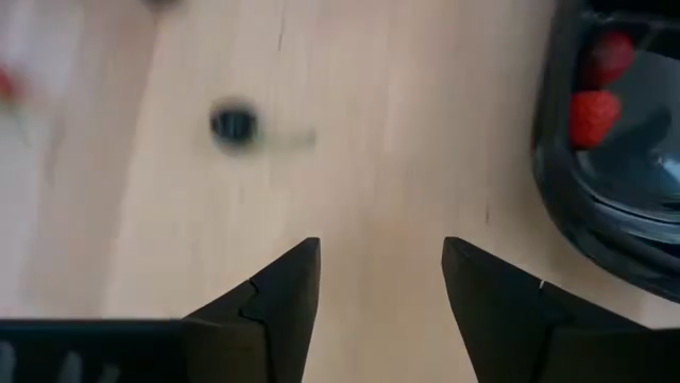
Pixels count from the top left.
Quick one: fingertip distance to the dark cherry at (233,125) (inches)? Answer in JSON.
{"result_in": 4.2}

